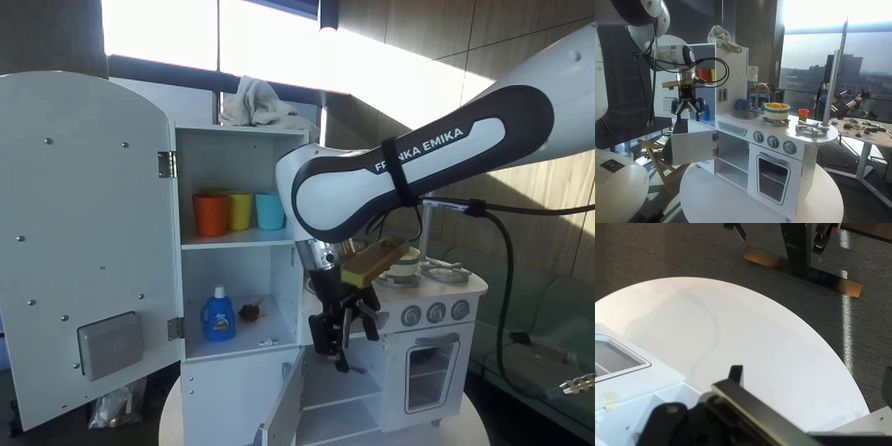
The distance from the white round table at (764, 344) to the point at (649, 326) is 0.3 meters.
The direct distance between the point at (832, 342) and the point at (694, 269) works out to 0.9 meters.
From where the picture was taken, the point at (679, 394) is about 0.6 meters away.
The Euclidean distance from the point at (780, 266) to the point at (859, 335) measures 0.5 meters.
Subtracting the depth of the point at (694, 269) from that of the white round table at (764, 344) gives -0.9 meters.
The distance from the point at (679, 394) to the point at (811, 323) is 0.9 meters.
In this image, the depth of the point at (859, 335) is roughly 1.3 meters.
